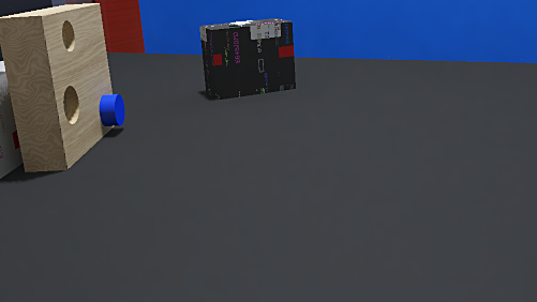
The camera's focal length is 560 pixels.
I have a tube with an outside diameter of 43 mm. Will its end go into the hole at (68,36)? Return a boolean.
False
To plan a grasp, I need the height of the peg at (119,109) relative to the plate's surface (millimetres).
14
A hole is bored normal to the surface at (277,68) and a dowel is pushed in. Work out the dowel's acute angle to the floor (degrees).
0
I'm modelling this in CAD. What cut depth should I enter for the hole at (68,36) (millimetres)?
8
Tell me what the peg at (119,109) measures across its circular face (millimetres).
29
